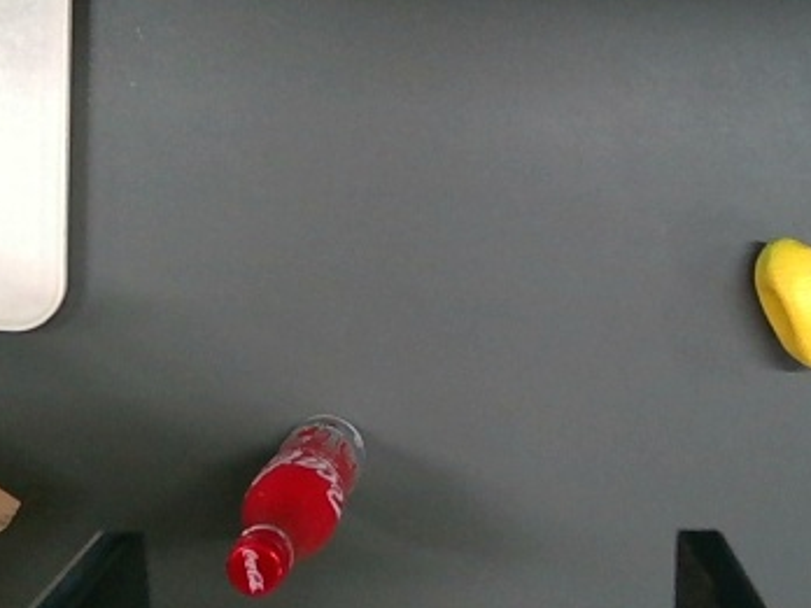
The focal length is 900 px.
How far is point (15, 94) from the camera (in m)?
0.596
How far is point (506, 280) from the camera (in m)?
0.596
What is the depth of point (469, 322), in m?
0.598
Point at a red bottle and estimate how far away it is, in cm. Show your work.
Location: (294, 497)
Edge pixels: (250, 485), (334, 526)
Apparent size = √((334 - 250)² + (526 - 485)²) = 93 px
Physical size ≈ 5.0 cm
Depth = focal length × physical size / apparent size = 900 × 5.0 / 93 = 48.4 cm
